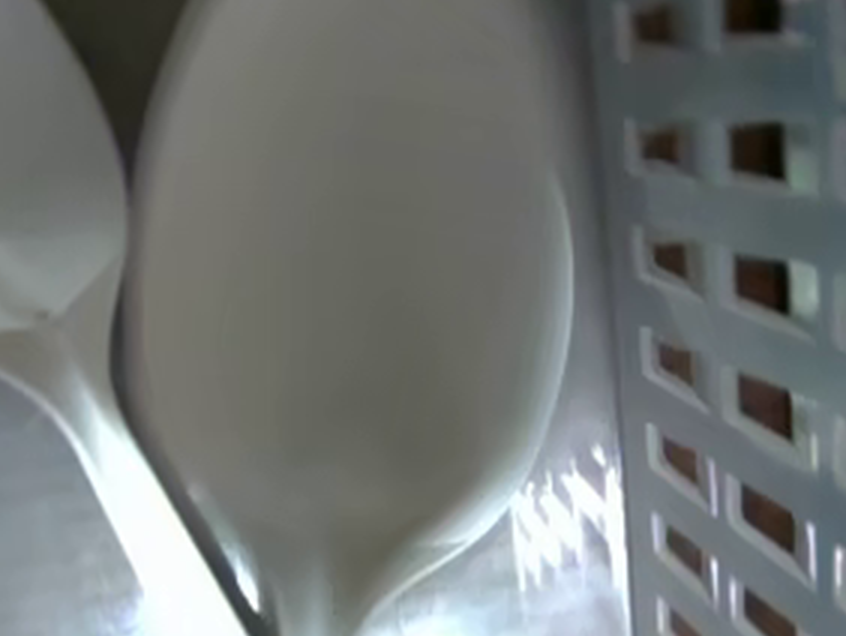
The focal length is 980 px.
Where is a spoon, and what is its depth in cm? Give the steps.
Pixel: (352, 265)
Opposite edges: (142, 411), (550, 411)
Size in pixels = 550 − 142 = 408 px
True size ≈ 5.6 cm
Depth = focal length × true size / size in pixels = 980 × 5.6 / 408 = 13.5 cm
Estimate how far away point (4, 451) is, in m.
0.132
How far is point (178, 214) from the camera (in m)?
0.122
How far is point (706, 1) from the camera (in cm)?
10.1
